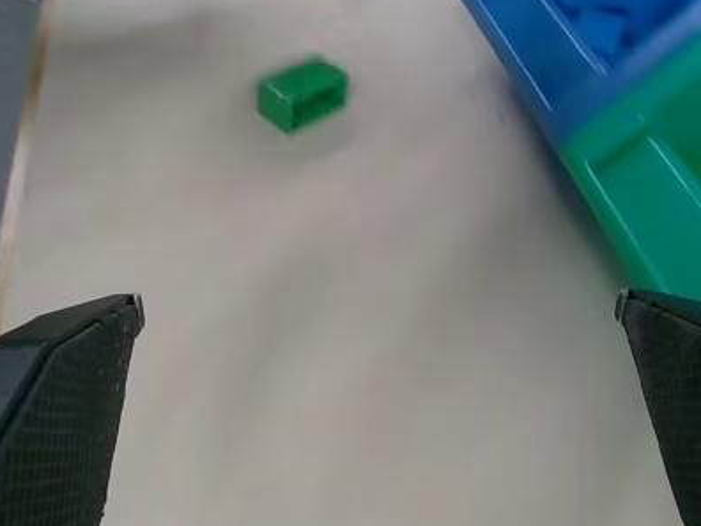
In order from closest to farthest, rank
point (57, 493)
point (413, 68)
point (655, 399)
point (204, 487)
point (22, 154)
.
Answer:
point (57, 493) → point (655, 399) → point (204, 487) → point (22, 154) → point (413, 68)

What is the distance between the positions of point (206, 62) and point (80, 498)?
0.252 m

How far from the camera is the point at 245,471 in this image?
0.576 ft

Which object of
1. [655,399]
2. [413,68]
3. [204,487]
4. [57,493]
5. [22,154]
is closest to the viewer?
[57,493]

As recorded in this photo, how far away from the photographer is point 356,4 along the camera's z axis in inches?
13.49

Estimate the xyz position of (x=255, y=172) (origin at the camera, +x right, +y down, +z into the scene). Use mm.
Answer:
(-34, -33, 256)

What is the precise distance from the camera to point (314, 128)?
0.276m

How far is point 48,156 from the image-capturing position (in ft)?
0.826

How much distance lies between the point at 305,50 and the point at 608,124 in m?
0.149

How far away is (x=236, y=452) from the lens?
0.179m

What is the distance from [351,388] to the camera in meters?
0.194

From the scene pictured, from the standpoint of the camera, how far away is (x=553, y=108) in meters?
0.235

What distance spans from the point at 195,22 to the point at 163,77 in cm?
4.6

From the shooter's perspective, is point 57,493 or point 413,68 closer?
point 57,493

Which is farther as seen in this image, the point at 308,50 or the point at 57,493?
the point at 308,50

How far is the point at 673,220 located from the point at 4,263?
0.196 meters

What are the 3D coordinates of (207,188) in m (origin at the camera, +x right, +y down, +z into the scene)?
(-0.050, -0.026, 0.249)

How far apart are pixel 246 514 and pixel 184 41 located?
0.716 ft

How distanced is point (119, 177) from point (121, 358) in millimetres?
168

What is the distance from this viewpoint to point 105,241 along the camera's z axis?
227 mm

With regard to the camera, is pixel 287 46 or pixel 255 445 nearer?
pixel 255 445

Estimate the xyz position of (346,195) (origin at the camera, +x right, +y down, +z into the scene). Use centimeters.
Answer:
(-0.2, -2.4, 25.0)

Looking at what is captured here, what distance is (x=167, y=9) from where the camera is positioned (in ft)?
1.075
